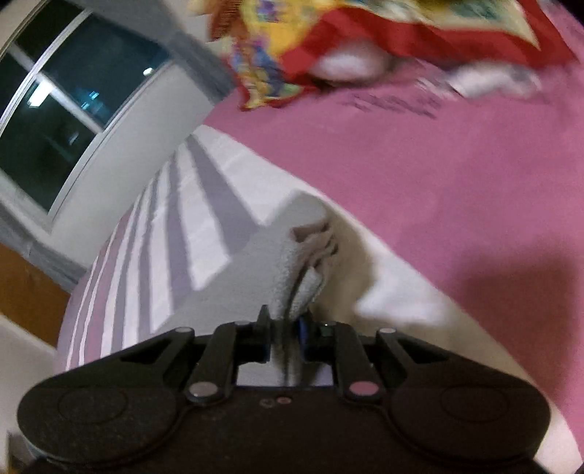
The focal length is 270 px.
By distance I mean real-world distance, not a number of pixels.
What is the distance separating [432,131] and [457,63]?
14.2 cm

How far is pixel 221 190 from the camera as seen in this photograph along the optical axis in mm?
422

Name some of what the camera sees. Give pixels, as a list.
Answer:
- pants (303, 270)

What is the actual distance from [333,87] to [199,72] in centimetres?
156.1

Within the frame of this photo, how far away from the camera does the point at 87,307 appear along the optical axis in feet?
2.33

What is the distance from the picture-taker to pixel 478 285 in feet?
0.40

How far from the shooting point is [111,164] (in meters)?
1.57

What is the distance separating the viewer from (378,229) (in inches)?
7.48

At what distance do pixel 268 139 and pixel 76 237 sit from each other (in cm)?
199.3

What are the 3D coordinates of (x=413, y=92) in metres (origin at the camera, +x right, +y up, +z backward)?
(0.167, 0.204, -0.261)

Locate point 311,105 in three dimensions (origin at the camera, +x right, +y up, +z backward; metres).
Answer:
(0.052, 0.255, -0.407)

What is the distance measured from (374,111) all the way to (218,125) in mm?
622

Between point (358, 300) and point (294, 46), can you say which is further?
point (294, 46)

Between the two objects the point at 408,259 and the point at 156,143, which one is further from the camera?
the point at 156,143

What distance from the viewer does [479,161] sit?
0.515 ft

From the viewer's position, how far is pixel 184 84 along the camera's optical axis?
60.52 inches

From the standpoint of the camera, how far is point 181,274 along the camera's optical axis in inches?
13.80

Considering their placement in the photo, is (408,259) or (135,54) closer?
(408,259)
